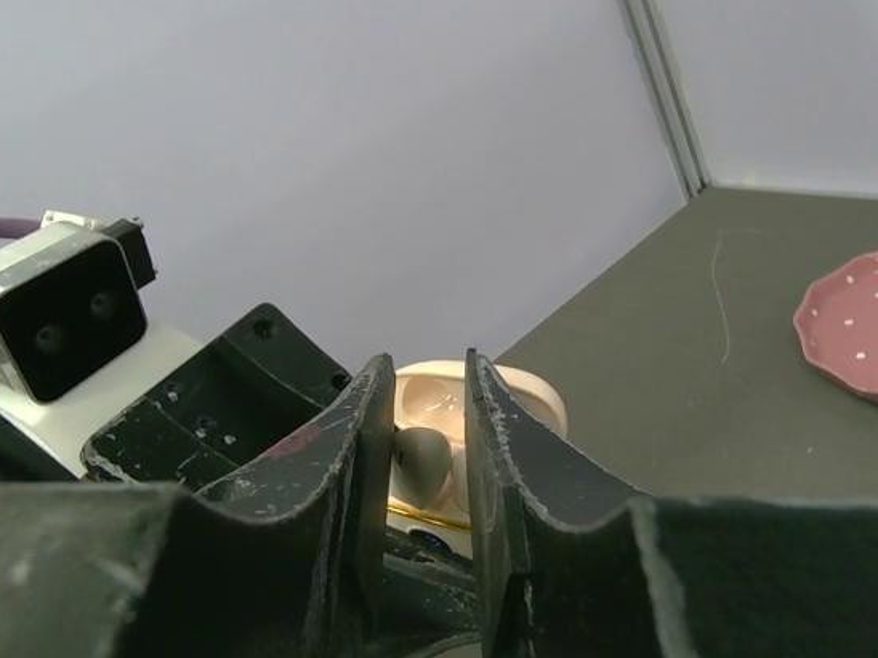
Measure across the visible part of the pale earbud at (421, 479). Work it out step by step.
Real size ≈ 1.9 cm
Edges: (421, 428), (421, 508)
Size in pixels = 508 − 428 = 80 px
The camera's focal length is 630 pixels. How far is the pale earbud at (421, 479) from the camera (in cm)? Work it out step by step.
Distance from the camera = focal length × real size ÷ size in pixels = 630 × 1.9 ÷ 80 = 15.0 cm
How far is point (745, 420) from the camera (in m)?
0.498
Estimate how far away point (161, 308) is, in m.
0.601
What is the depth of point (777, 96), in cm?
71.4
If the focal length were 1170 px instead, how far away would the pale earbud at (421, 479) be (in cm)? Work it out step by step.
Distance from the camera = focal length × real size ÷ size in pixels = 1170 × 1.9 ÷ 80 = 27.8 cm
